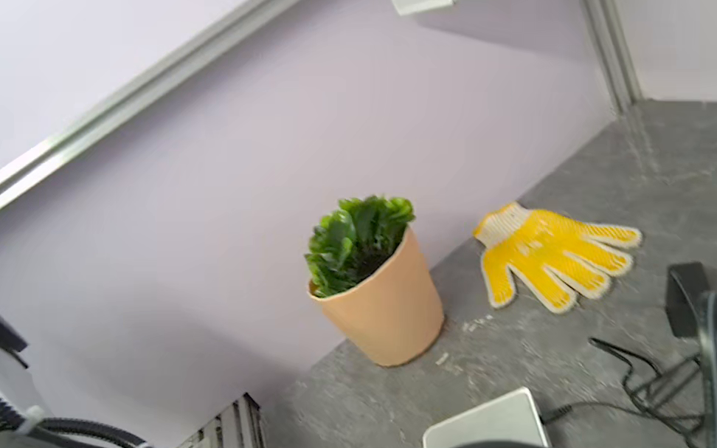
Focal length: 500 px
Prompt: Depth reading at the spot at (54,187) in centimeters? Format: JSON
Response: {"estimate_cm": 58.9}

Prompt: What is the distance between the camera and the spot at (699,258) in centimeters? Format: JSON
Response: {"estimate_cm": 45.0}

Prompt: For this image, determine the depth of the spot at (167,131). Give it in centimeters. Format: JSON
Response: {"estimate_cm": 61.2}

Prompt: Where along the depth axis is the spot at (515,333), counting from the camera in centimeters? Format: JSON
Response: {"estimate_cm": 50.8}

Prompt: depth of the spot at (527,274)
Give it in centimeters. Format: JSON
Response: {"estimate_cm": 56.2}

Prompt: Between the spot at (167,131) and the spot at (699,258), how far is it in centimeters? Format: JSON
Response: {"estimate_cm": 58.4}

